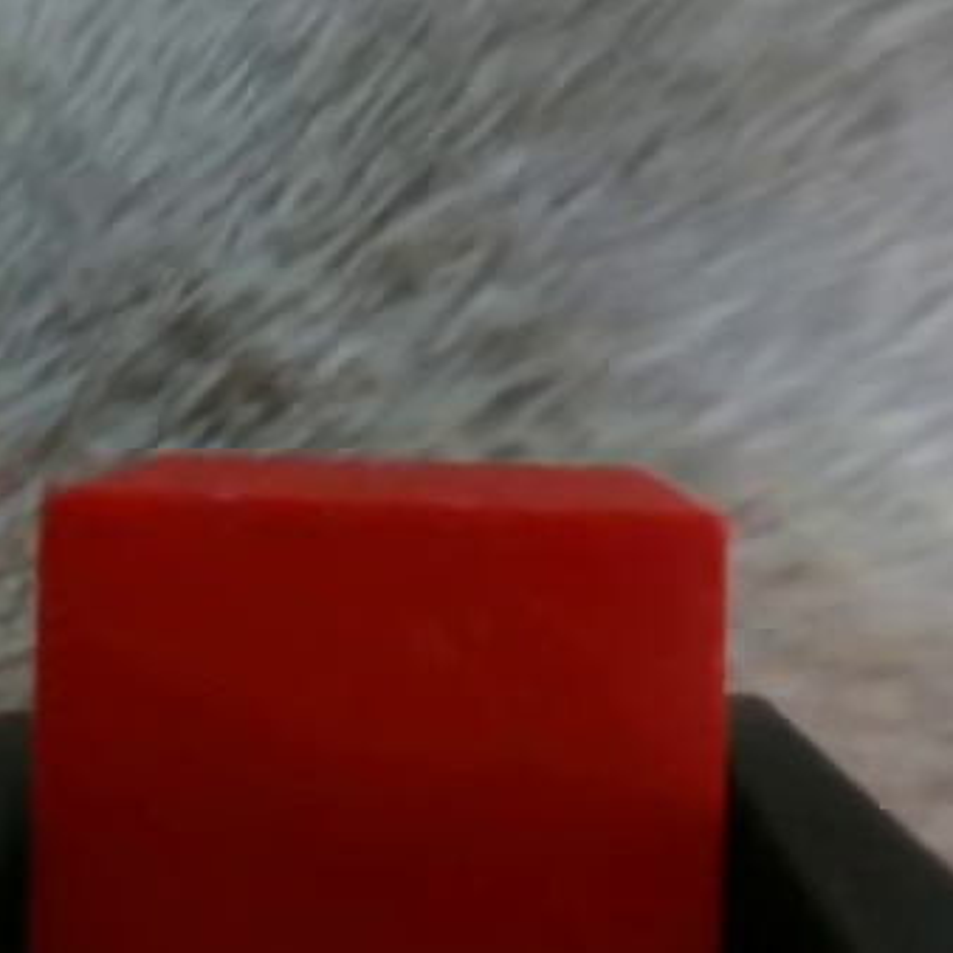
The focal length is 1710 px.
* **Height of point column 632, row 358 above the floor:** 0.0 in
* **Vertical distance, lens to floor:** 6.3 in
